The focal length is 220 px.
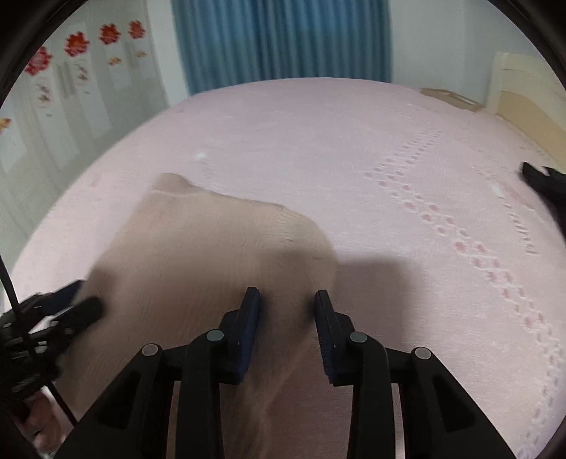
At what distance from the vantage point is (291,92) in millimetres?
707

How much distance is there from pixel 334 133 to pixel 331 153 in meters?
0.092

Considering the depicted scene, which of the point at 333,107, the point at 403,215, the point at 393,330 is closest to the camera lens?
the point at 393,330

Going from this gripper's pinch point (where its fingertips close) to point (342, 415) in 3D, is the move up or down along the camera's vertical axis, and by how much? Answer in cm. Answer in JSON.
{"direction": "down", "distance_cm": 7.5}

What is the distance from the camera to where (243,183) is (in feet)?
0.917

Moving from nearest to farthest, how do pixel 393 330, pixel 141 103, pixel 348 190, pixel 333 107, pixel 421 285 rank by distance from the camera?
pixel 393 330, pixel 421 285, pixel 348 190, pixel 333 107, pixel 141 103

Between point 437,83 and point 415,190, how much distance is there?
2.034m

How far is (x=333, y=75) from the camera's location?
1.467 metres

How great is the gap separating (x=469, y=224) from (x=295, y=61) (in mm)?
1899

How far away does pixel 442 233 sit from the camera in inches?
7.72

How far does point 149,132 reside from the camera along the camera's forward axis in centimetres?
62.8

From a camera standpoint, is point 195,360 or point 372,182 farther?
point 372,182

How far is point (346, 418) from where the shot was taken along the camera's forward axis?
101 mm

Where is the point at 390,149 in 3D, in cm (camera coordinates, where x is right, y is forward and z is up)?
(18.2, 33.0, 16.0)

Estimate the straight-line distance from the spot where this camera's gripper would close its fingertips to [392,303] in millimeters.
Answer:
87

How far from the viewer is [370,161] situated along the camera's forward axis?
0.302 metres

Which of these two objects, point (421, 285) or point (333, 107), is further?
point (333, 107)

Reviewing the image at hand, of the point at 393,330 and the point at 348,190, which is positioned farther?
the point at 348,190

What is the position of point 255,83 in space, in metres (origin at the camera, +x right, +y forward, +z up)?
(-0.181, 1.038, 0.922)

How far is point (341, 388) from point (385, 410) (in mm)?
89

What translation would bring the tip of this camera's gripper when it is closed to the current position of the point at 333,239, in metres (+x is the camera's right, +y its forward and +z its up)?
(0.043, 0.073, 0.037)

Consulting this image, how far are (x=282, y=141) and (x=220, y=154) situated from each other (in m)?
0.115

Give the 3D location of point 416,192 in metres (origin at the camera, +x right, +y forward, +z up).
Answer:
(0.171, 0.245, 0.062)

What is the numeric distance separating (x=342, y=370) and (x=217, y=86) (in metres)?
2.277

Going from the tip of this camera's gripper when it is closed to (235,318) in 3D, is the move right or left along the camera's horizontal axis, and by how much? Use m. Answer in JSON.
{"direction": "left", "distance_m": 0.023}

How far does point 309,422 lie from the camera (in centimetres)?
10.2

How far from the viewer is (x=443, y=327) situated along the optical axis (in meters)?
0.133
